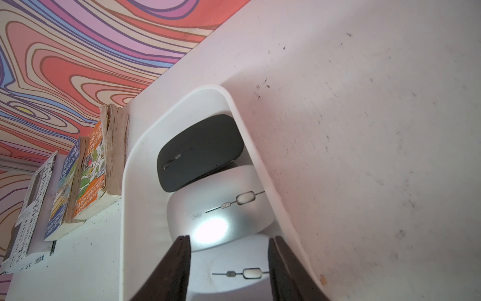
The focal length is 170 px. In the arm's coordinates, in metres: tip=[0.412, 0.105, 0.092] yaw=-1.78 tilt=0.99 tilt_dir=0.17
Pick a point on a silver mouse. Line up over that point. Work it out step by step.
Silver mouse: pixel (219, 210)
Where the gripper would land: (275, 241)
Gap right in the image ~ -0.035 m
Gap up in the image ~ 0.023 m
Image right, in the arm's axes = (cos(yaw), sin(yaw)) = (cos(-1.78), sin(-1.78)) = (-0.208, -0.978)
Image up, in the arm's axes = (-sin(yaw), cos(yaw)) = (0.978, -0.208)
Move = gap right * image right + gap up * image up = -0.035 * (-0.208, -0.978) + 0.023 * (0.978, -0.208) = (0.030, 0.029) m
Goal = tip + move = (0.412, 0.105) + (0.030, 0.029) = (0.442, 0.134) m
Distance to move = sqrt(0.030**2 + 0.029**2) = 0.042 m
Already lined up (within 0.02 m)? 0.042 >= 0.02, so no
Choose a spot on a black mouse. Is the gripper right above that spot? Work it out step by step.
Black mouse: pixel (208, 145)
Where the gripper would land: (275, 241)
Gap right in the image ~ -0.051 m
Gap up in the image ~ 0.084 m
Image right, in the arm's axes = (cos(yaw), sin(yaw)) = (cos(-1.78), sin(-1.78)) = (-0.208, -0.978)
Image up, in the arm's axes = (-sin(yaw), cos(yaw)) = (0.978, -0.208)
Move = gap right * image right + gap up * image up = -0.051 * (-0.208, -0.978) + 0.084 * (0.978, -0.208) = (0.093, 0.032) m
Goal = tip + move = (0.412, 0.105) + (0.093, 0.032) = (0.505, 0.137) m
Distance to move = sqrt(0.093**2 + 0.032**2) = 0.098 m
Lined up (within 0.02 m)? 0.098 >= 0.02, so no
